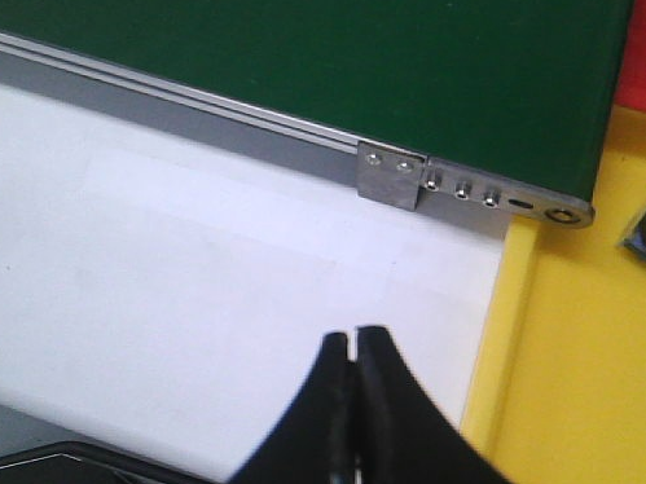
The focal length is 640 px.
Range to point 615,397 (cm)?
32.4
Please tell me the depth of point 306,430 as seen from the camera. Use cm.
8.2
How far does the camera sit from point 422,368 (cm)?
33.6
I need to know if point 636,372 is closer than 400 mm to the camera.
yes
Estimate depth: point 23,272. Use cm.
36.3
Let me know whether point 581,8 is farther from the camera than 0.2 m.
yes
